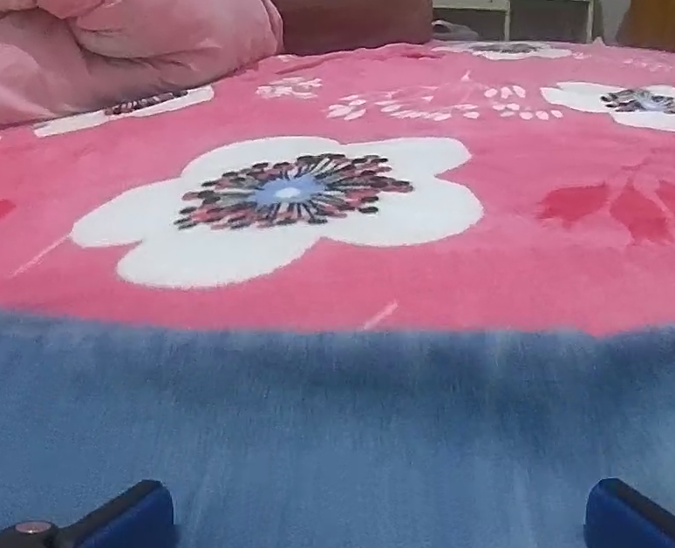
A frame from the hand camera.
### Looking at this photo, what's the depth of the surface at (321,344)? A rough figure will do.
0.19 m

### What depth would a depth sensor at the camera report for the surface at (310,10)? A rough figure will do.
1.00 m

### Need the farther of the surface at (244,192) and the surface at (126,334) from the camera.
the surface at (244,192)

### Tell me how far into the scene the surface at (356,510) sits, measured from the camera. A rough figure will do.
0.14 m

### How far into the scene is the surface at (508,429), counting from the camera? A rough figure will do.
0.16 m

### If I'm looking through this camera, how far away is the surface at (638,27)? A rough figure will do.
1.93 m

